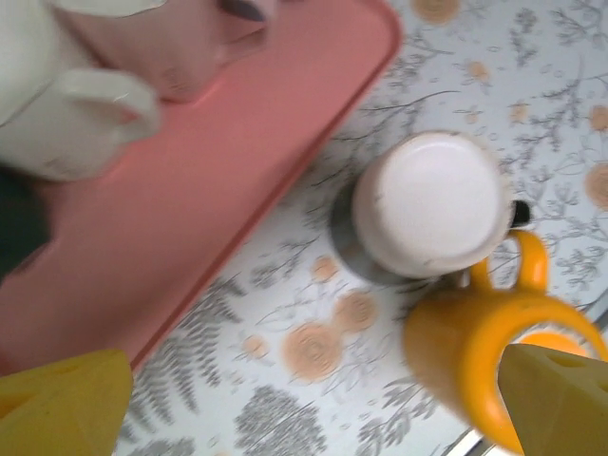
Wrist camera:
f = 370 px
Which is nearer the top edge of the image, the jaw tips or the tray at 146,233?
the tray at 146,233

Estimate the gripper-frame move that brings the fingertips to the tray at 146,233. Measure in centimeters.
left: 11.7 cm, down: 4.6 cm, forward: 16.5 cm

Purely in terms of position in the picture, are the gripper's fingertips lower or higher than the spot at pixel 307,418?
higher

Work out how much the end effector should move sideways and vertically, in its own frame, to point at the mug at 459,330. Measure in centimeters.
right: 7.5 cm, down: 5.7 cm

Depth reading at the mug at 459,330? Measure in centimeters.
18.8 cm

